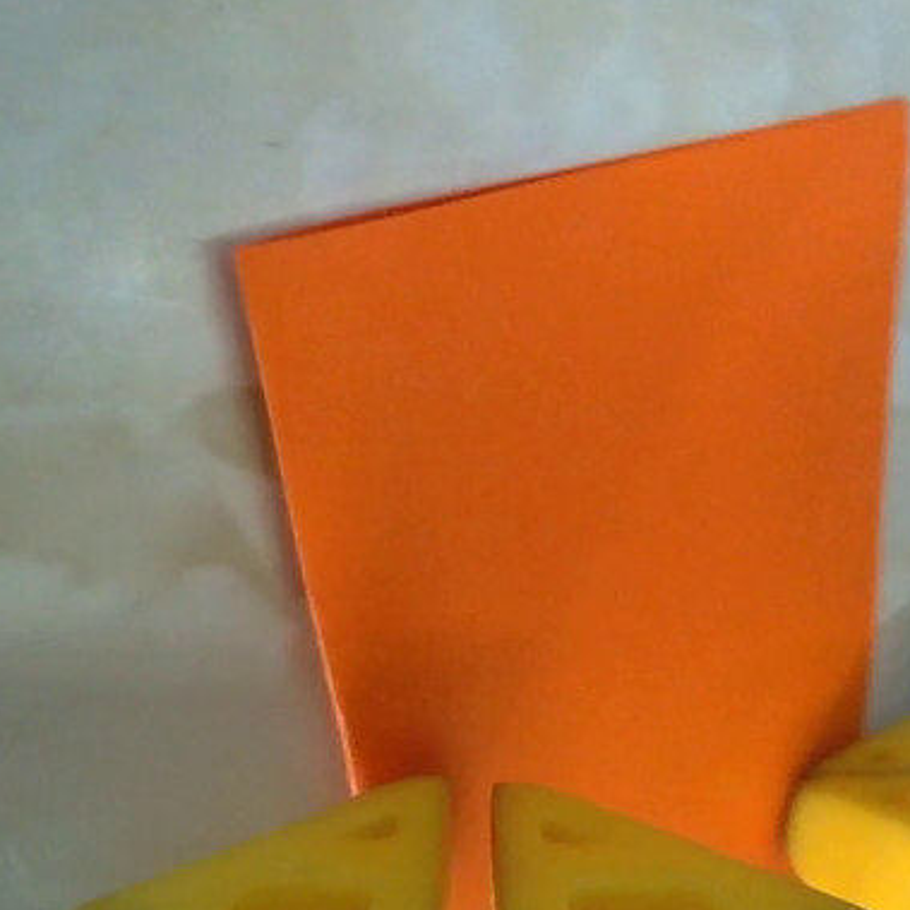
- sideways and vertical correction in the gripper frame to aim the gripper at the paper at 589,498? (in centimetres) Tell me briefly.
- The gripper should go 1.3 cm right and 2.5 cm up.
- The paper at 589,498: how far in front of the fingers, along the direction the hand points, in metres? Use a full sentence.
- Depth-wise, along the approach, the paper at 589,498 lies in front of the fingers by 0.024 m.
